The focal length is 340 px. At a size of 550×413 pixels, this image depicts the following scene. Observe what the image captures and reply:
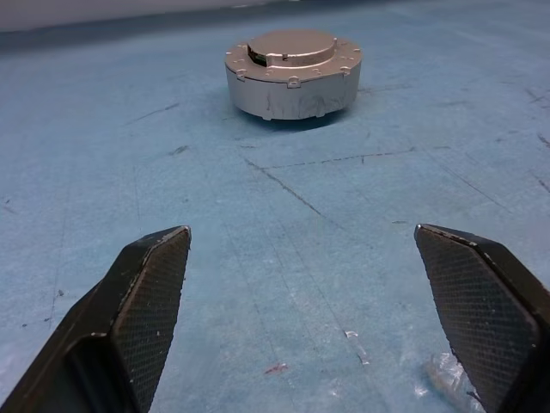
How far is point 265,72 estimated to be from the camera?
21.7cm

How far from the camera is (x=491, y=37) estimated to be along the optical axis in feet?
1.172

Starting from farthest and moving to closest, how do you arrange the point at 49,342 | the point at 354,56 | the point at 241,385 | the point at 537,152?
the point at 354,56, the point at 537,152, the point at 241,385, the point at 49,342

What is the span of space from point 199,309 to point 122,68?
0.299m

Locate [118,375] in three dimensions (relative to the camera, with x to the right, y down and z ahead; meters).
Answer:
(-0.029, 0.032, 0.062)

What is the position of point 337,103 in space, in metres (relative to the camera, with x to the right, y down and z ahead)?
(0.042, -0.069, 0.228)

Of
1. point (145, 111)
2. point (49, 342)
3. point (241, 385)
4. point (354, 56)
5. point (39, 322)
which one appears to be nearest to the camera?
point (49, 342)

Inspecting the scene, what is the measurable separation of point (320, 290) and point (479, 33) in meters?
0.384

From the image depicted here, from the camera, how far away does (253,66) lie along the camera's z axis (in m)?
0.224

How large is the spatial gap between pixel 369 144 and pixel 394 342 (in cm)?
13.1

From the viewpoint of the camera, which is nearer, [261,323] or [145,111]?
[261,323]

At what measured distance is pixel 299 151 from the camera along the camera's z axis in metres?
0.213

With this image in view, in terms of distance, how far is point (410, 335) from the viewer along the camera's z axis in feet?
0.398

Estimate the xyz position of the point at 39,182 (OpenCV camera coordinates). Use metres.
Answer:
(-0.143, -0.014, 0.202)

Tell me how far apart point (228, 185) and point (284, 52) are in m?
0.098

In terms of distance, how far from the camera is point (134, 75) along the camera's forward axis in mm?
323

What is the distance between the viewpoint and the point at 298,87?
0.211m

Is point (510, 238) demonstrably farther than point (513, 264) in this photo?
Yes

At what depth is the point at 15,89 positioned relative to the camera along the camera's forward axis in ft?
1.022

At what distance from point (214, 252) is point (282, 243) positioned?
0.102 ft

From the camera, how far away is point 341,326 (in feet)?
0.410

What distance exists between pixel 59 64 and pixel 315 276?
14.68 inches

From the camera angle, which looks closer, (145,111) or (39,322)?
(39,322)
